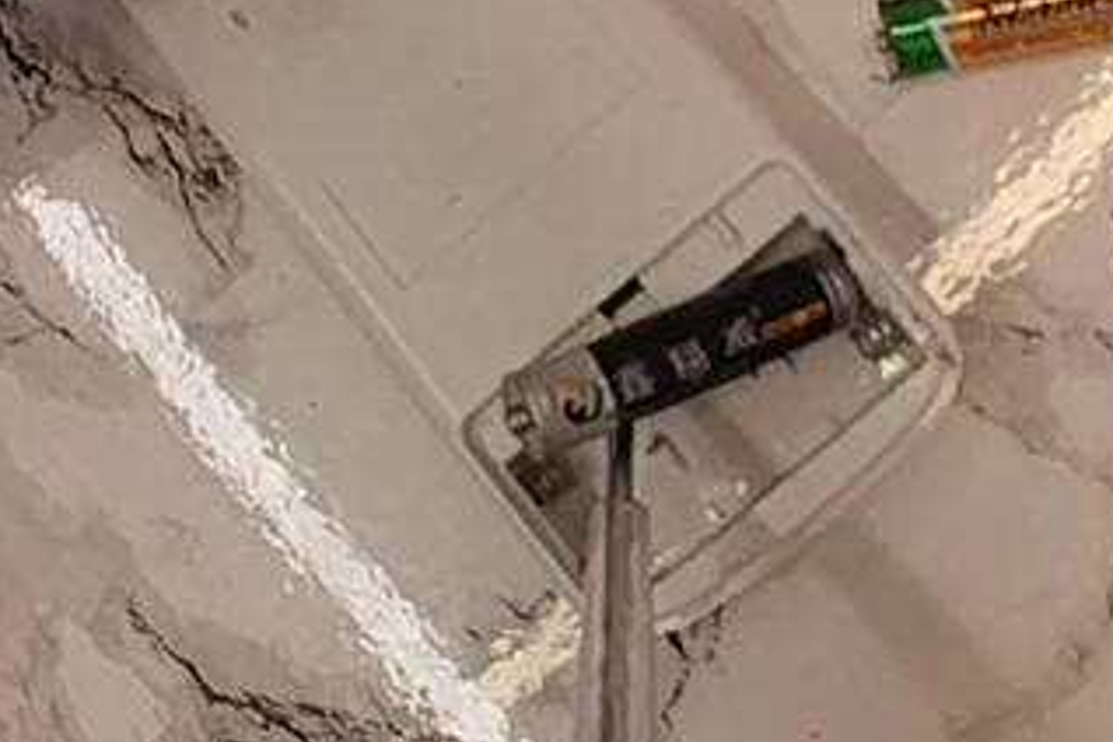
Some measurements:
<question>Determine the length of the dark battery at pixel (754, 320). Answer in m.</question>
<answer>0.042 m</answer>
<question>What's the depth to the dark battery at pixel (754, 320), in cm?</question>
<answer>12.9 cm</answer>
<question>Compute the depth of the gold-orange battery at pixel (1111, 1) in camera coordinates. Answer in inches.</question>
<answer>5.3 in</answer>
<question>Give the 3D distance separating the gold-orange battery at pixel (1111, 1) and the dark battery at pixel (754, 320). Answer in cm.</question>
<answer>6.1 cm</answer>
